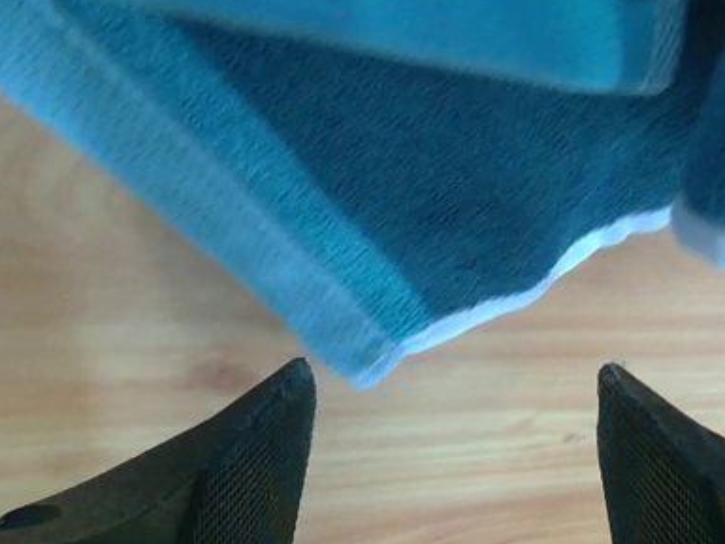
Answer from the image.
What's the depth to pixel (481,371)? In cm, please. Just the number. 18.0
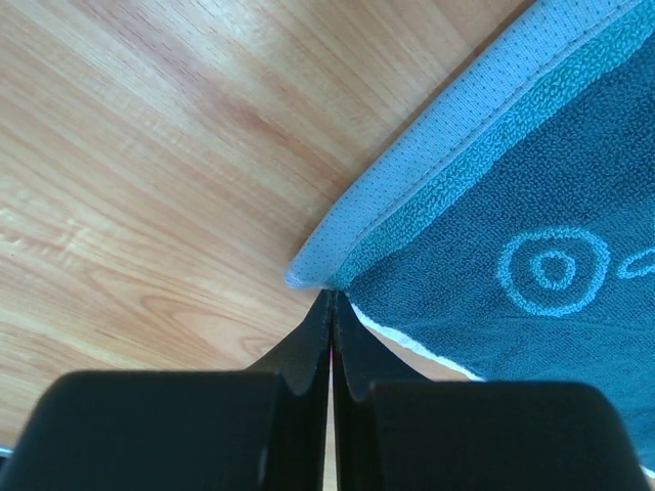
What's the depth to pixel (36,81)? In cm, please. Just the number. 9.7
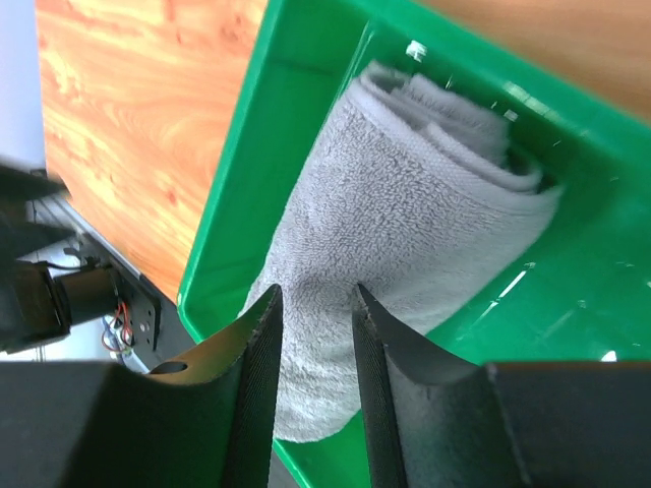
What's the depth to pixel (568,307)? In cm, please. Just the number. 18.0
